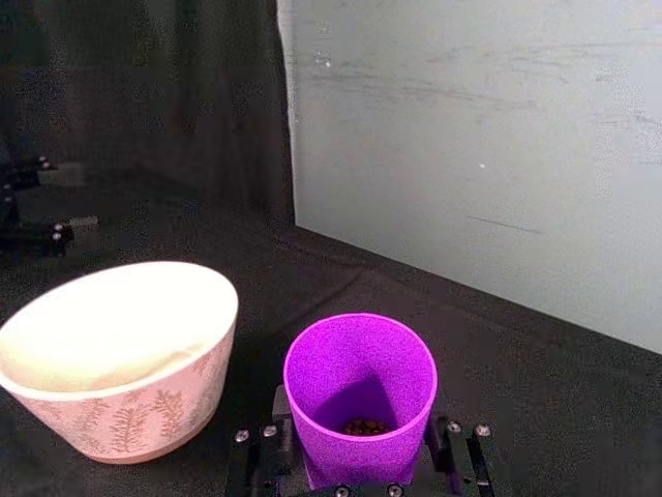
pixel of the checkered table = not in view
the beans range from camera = 168 mm
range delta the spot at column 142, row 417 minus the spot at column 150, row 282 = -91 mm
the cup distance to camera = 165 mm
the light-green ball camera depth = no light-green ball visible
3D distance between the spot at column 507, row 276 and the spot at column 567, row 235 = 123 mm
